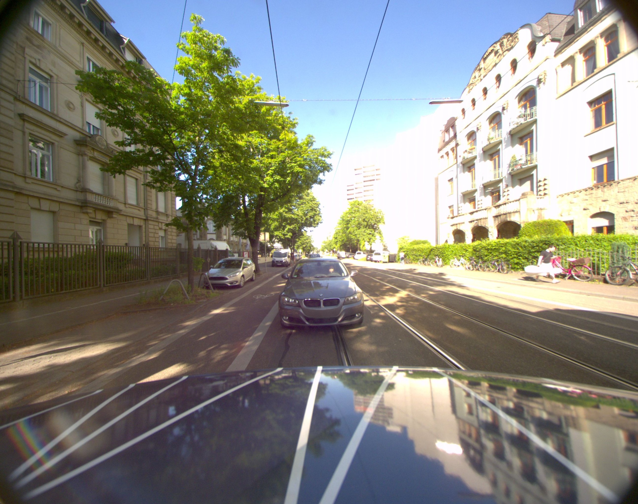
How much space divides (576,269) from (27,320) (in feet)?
62.2

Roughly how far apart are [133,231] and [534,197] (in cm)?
3142

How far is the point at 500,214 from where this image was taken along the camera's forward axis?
1853 centimetres

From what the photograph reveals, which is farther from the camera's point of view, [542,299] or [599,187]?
[599,187]

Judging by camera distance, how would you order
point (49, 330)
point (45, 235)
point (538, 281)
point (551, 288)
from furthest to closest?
point (45, 235), point (538, 281), point (551, 288), point (49, 330)

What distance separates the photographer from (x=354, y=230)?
4782cm

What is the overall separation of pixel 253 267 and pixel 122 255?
6.07 m

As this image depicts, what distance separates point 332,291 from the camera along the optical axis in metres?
4.72

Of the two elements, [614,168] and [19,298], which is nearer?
[19,298]

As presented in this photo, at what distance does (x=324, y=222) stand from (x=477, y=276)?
3066cm

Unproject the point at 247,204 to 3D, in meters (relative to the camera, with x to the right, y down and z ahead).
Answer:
(-5.33, -3.71, 16.51)

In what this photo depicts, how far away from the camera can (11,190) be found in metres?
10.5

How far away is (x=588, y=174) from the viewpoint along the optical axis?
14278 mm

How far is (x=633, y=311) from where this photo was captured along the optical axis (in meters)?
5.88

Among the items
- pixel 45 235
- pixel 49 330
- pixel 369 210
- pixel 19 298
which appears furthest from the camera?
pixel 369 210

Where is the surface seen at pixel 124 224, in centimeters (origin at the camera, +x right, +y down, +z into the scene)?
(-1496, -227, 1714)

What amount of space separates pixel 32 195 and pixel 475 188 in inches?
1310

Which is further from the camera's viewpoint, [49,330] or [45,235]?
[45,235]

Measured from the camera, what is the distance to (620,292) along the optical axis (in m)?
7.78

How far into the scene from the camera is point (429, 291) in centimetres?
940

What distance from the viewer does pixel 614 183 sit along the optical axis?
1301 centimetres

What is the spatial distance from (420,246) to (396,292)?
17647 millimetres

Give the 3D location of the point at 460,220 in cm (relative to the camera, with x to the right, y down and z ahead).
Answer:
(1478, -360, 2365)
